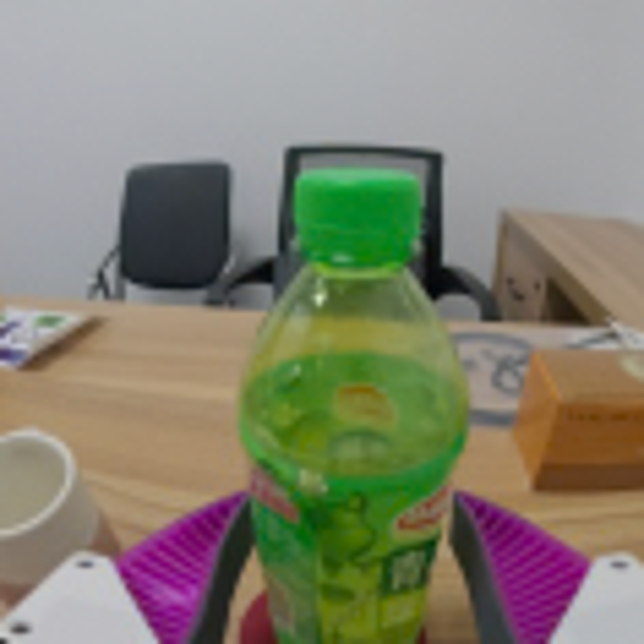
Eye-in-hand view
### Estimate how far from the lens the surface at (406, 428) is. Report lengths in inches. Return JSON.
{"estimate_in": 4.0}

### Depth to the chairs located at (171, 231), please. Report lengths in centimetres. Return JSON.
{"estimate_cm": 134.9}

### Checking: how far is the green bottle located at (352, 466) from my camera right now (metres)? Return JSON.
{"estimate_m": 0.102}

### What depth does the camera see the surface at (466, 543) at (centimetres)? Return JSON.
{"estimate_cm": 12.2}

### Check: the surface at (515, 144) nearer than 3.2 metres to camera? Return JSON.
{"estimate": true}

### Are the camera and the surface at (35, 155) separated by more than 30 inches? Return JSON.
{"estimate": true}

